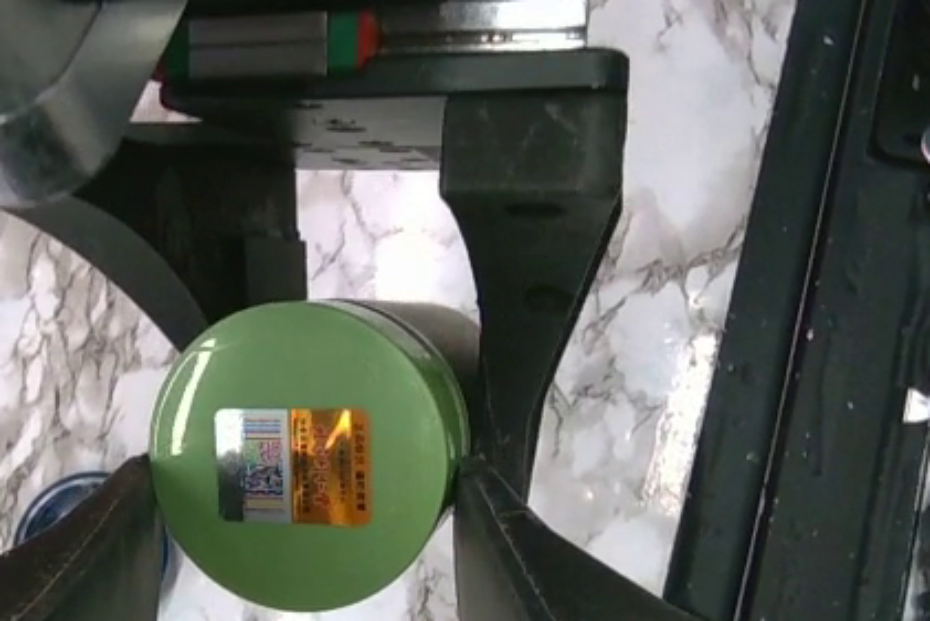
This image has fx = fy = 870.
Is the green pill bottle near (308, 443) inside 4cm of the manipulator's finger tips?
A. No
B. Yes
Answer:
B
